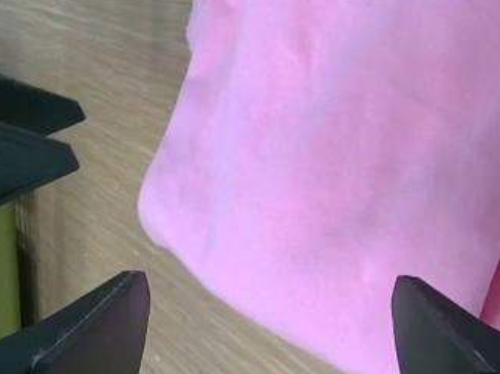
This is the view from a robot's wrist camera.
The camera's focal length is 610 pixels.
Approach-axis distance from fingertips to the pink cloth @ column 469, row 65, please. About 5.9 cm.
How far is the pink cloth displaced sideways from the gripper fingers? Right: 5.6 cm.
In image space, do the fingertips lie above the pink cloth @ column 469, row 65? No.
